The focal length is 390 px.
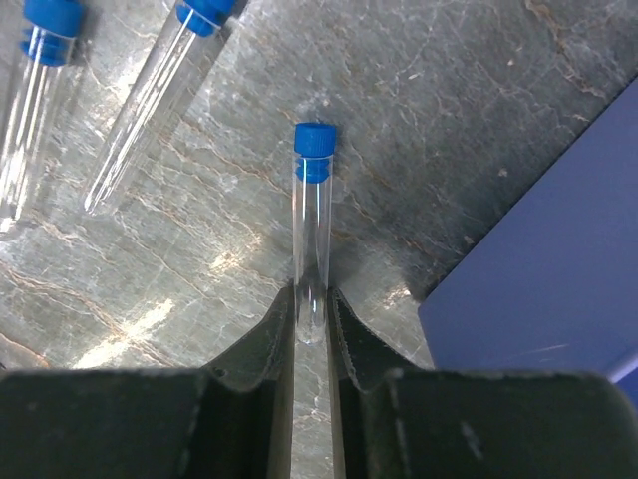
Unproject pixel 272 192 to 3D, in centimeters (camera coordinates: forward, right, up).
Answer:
(13.5, -1.5, 1.7)

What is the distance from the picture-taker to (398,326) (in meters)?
0.158

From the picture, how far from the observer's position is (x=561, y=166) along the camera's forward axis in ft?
0.401

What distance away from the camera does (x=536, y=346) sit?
91 millimetres

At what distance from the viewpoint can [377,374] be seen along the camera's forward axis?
70 mm

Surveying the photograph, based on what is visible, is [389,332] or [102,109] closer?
[102,109]

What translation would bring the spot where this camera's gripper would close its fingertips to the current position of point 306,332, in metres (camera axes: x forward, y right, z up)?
(0.009, -0.002, -0.017)

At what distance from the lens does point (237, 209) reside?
5.41 inches

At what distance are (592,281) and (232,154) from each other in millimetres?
107

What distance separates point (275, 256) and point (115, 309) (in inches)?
2.80

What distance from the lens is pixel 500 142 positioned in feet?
0.414

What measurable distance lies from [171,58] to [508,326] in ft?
0.405

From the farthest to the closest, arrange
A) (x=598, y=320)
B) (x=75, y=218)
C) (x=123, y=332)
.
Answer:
(x=123, y=332) > (x=75, y=218) > (x=598, y=320)

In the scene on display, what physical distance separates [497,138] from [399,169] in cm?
3.3

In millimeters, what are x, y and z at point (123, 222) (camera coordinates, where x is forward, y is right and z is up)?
(141, -70, 7)

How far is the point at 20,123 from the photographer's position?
0.126 m

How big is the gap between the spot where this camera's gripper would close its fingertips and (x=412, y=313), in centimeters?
4.1

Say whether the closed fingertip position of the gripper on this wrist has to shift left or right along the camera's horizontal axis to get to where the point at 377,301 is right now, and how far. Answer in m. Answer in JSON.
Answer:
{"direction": "right", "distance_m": 0.026}

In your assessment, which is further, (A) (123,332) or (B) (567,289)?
(A) (123,332)

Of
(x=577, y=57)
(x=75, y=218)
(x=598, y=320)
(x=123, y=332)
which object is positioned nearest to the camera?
(x=598, y=320)

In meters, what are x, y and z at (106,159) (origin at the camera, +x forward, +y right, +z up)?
(0.131, -0.071, 0.027)

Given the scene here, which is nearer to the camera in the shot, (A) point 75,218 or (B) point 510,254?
(B) point 510,254

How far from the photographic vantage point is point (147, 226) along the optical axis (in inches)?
5.55

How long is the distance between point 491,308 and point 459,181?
44 millimetres

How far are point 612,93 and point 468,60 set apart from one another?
4.7 centimetres

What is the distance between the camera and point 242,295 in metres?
0.153

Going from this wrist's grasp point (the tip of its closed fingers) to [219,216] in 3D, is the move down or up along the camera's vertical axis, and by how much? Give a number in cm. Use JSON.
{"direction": "up", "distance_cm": 2.9}
